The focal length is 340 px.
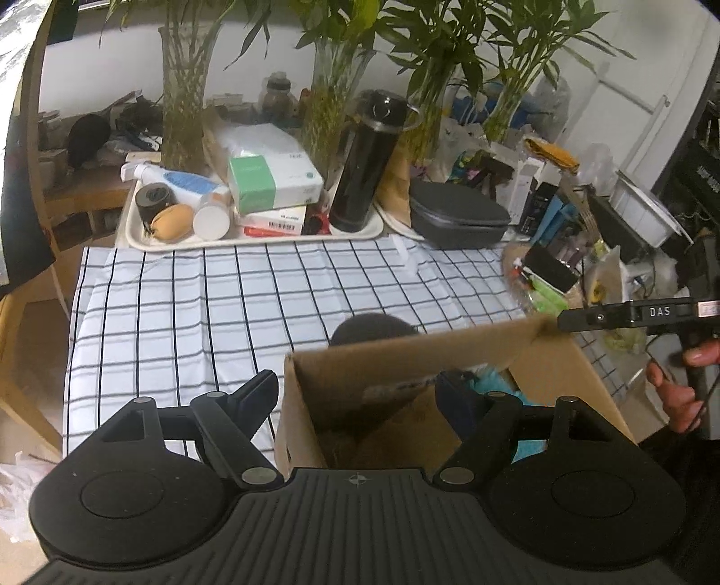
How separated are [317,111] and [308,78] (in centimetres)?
53.9

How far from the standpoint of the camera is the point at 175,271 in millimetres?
404

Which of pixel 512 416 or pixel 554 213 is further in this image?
pixel 554 213

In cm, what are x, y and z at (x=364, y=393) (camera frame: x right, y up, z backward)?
(0.6, -7.0, -24.1)

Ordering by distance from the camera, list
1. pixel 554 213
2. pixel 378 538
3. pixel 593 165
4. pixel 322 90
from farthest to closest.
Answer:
1. pixel 593 165
2. pixel 554 213
3. pixel 322 90
4. pixel 378 538

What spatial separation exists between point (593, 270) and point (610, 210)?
200 mm

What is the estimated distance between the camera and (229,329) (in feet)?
1.234

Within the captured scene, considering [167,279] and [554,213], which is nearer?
[167,279]

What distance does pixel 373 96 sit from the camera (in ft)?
1.364

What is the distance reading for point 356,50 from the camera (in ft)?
1.422

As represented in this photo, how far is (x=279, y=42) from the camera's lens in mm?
784

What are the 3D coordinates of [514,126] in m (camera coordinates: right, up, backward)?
(0.609, 0.670, -1.064)

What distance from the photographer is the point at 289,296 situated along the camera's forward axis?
439 millimetres

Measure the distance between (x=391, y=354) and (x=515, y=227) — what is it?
0.701m

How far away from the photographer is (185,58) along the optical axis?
0.366 meters

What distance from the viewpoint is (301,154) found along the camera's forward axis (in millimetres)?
517

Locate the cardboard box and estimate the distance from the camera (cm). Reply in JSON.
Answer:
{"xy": [405, 360], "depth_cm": 23.0}

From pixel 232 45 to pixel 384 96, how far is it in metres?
0.712
